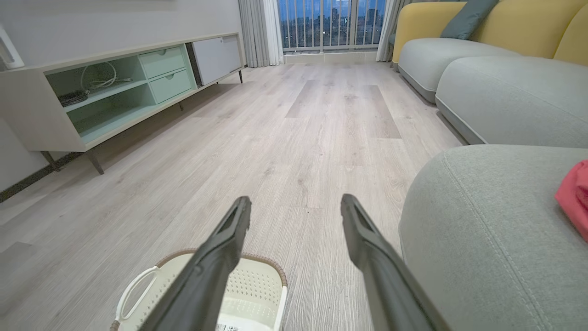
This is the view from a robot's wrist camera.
the basket at pixel [251, 285] or point [456, 27] farther away:
point [456, 27]
point-to-point distance the basket at pixel [251, 285]–point [382, 132]:
1.154 m
range to point [382, 132]:
1.377 m
point [117, 68] distance from viewpoint:
1.381 m
